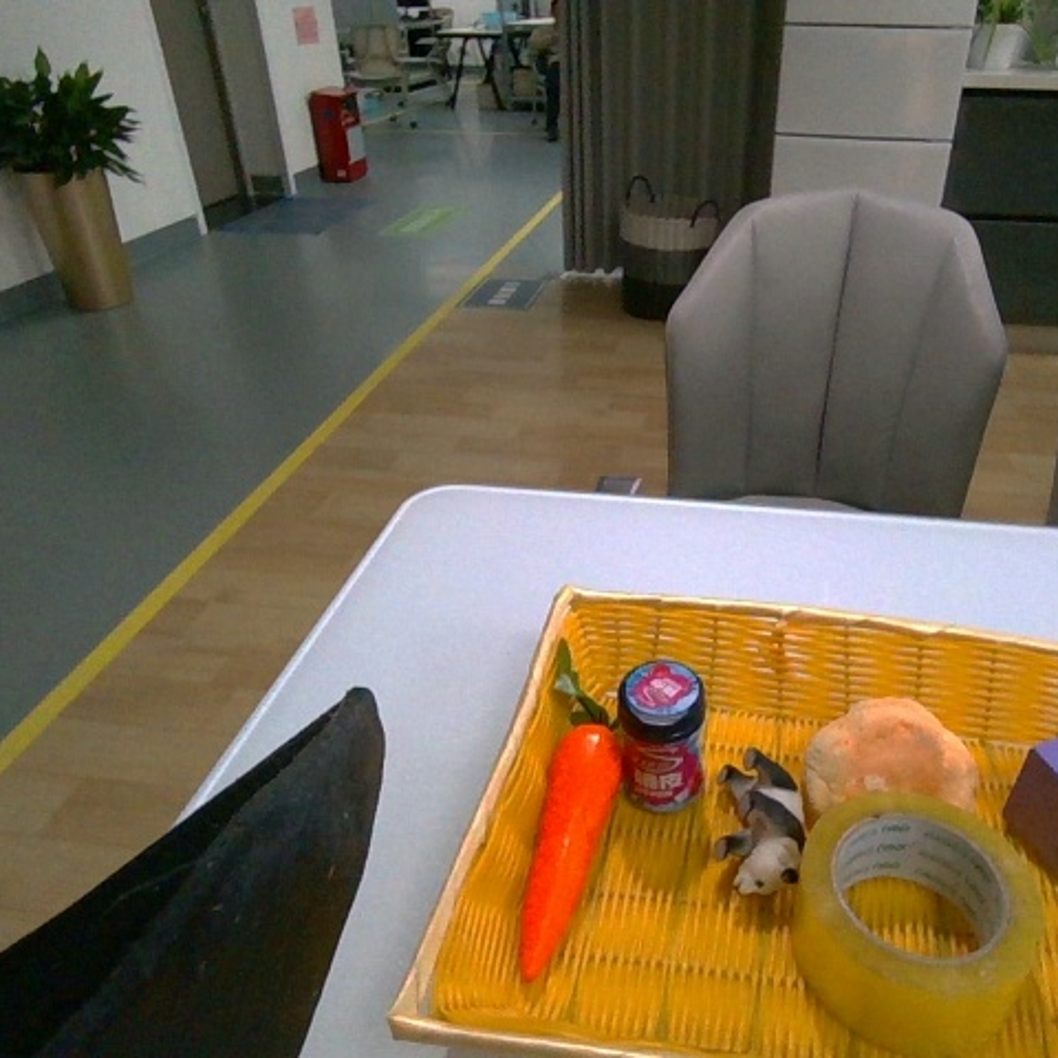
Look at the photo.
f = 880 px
Scanning the image column by column from right to left, which do you reach first, the purple block at x=1052, y=821 or the carrot?
Answer: The purple block.
For someone looking through this camera's viewfinder, is the purple block at x=1052, y=821 on their right or left?
Answer: Right.
